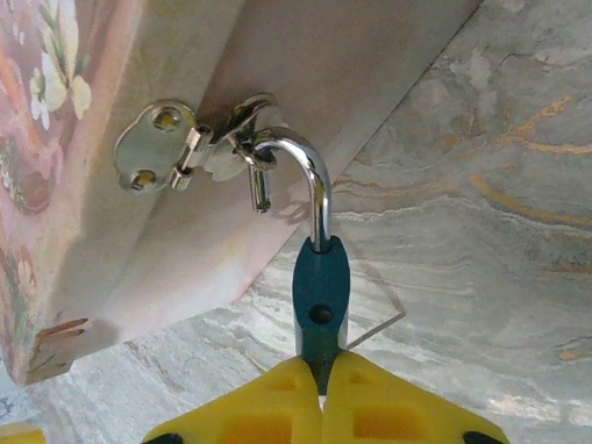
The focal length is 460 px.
depth at the hasp at (182, 148): 84 mm
the blue padlock at (321, 287) z distance from camera: 90 mm
line length the hasp at (182, 148) to the blue padlock at (321, 287): 38 mm
the shackle at (306, 171) z distance from camera: 84 mm
the spot at (320, 264) distance from viewpoint: 91 mm
